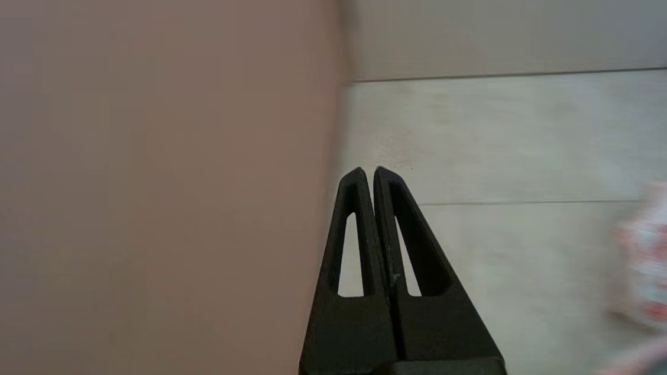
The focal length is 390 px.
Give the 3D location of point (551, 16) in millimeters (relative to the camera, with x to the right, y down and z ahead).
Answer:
(584, -456, 1034)

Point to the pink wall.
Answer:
[135, 187]

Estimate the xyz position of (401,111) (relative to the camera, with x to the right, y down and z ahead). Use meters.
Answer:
(0.203, -0.228, 1.166)

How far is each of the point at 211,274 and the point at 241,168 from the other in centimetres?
12.7

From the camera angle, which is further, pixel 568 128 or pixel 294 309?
pixel 568 128

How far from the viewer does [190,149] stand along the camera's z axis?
0.35 meters

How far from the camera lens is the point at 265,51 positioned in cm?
53.7

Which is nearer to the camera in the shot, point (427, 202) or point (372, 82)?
point (427, 202)

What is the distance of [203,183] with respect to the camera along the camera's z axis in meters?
0.37

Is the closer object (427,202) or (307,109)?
(307,109)

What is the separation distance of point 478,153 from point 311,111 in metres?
0.49

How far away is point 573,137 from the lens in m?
1.00

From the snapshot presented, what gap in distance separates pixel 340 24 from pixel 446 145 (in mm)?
458

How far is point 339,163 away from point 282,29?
0.48 m

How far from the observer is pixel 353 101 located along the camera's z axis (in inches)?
48.52

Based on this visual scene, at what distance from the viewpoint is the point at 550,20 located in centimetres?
104.6

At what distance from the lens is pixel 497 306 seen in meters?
0.74

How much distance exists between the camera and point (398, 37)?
1135mm
